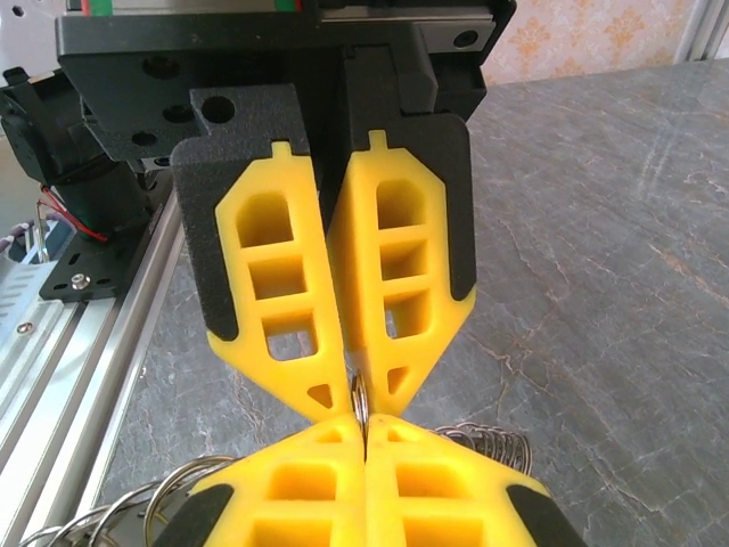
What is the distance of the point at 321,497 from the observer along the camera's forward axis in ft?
0.239

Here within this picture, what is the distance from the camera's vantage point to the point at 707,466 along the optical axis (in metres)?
0.225

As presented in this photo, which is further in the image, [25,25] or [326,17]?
[25,25]

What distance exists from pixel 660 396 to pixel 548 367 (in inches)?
2.43

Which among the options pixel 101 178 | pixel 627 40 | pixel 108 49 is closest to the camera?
pixel 108 49

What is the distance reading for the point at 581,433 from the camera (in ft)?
0.796

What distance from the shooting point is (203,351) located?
0.308 meters

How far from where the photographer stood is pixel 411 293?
9.7 centimetres

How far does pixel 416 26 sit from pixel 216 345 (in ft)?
0.263

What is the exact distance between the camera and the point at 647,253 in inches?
13.50

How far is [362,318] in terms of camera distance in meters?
0.095

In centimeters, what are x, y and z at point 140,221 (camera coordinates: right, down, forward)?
(-21.1, -4.4, 40.9)

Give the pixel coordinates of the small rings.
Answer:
(492,438)

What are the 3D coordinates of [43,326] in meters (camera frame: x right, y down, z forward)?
(-0.249, 0.043, 0.338)

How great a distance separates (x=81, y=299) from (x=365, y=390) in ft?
1.133

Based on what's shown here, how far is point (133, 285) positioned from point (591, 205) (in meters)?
0.399

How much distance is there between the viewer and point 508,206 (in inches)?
15.84

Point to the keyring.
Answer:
(361,397)

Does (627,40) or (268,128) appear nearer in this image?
(268,128)
